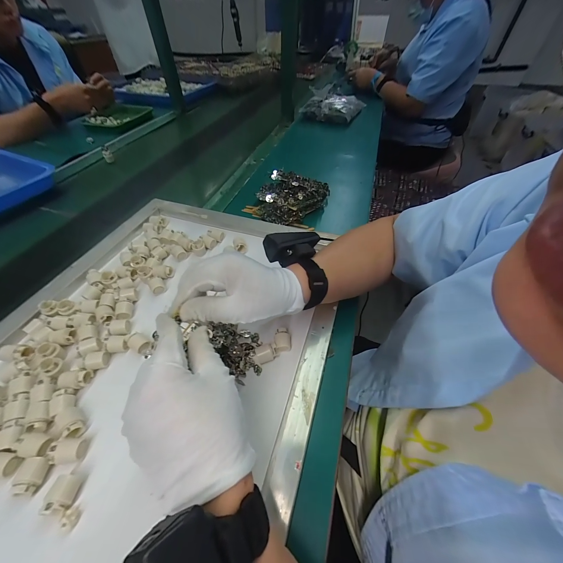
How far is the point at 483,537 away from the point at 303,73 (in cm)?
203.4

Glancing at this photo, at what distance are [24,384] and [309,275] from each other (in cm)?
34.2

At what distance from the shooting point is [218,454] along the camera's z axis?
0.484 ft

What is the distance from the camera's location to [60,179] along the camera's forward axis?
2.082ft

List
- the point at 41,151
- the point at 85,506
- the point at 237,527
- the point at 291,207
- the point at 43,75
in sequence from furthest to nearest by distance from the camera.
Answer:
the point at 43,75, the point at 41,151, the point at 291,207, the point at 85,506, the point at 237,527

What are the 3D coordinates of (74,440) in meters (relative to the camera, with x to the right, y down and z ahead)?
(-0.207, 0.159, 0.243)

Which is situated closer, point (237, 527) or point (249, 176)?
point (237, 527)

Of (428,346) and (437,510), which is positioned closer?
(437,510)

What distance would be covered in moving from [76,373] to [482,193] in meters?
0.484

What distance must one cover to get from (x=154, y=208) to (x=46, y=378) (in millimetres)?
336

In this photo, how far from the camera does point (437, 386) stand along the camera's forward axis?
20.4 centimetres

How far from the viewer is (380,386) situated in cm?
30.0

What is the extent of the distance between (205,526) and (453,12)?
1738 millimetres

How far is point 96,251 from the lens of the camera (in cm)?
41.7

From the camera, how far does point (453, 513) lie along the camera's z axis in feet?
0.505

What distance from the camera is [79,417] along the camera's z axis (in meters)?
0.257

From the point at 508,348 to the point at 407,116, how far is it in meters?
1.303

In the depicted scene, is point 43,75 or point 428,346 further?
point 43,75

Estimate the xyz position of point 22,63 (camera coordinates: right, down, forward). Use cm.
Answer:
(-92.2, -77.4, 86.4)

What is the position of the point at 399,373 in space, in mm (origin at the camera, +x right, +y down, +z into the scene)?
(123, 97, 255)

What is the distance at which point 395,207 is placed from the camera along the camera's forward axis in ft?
3.373

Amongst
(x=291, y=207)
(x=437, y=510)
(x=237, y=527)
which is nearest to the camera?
(x=237, y=527)

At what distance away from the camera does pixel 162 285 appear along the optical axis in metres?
0.369
